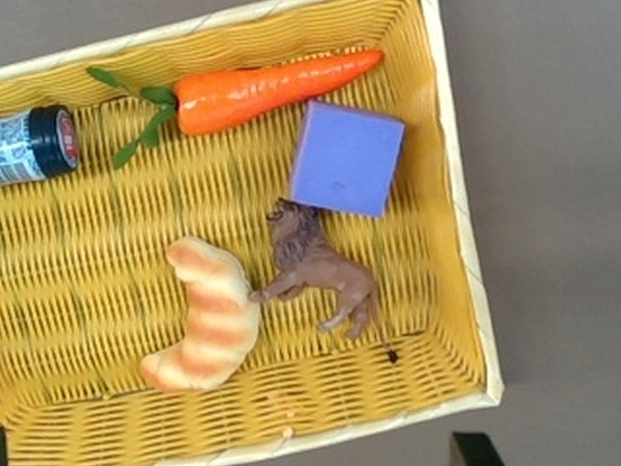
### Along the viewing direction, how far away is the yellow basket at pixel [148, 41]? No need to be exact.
Around 45 centimetres

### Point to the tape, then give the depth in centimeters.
The camera can't see the tape from here.

